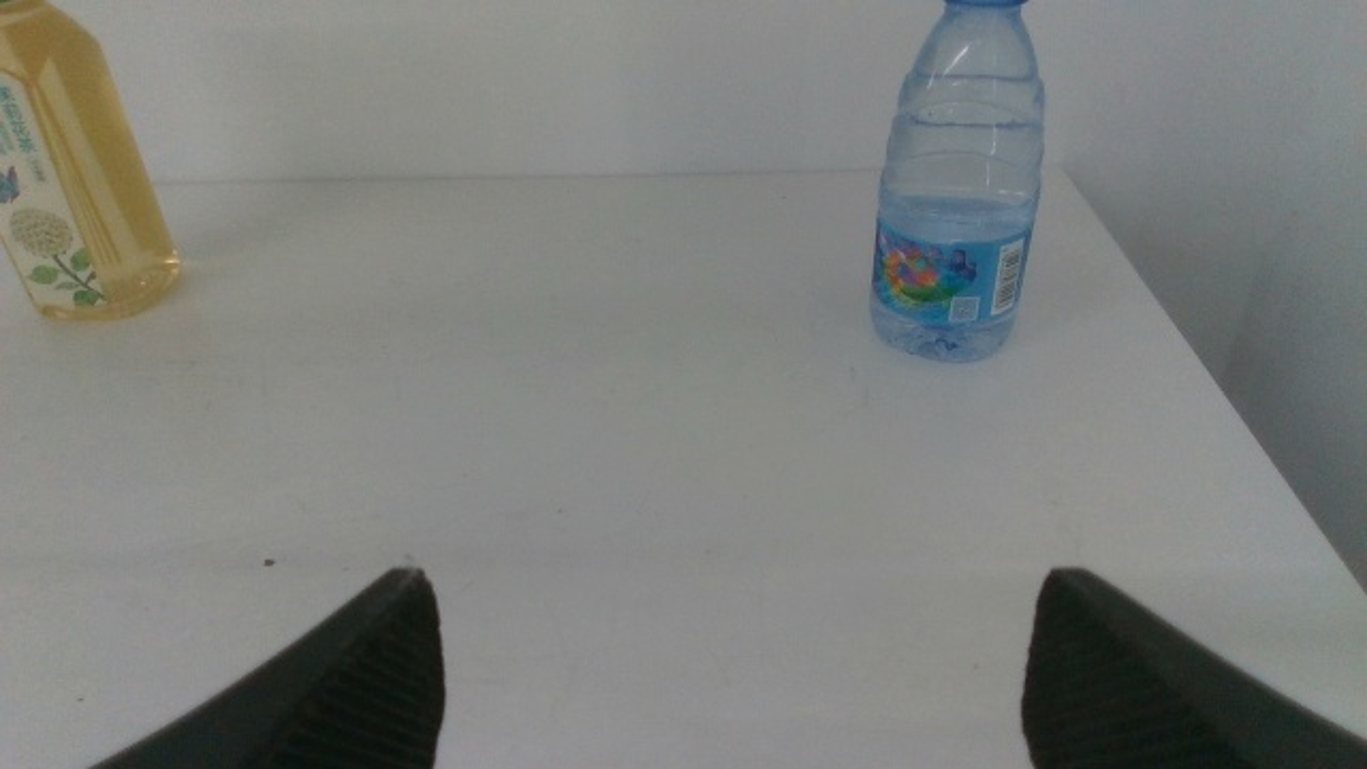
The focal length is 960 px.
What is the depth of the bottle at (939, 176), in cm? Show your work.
True size ≈ 6.3 cm
Opposite edges: (883, 171), (1039, 185)
Size in the image = √((1039 - 883)² + (185 - 171)²) = 157 px
Distance from the camera = focal length · true size / size in the image = 960 · 6.3 / 157 = 38.5 cm
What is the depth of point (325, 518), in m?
0.363
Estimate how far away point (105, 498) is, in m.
0.374
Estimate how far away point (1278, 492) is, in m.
0.360
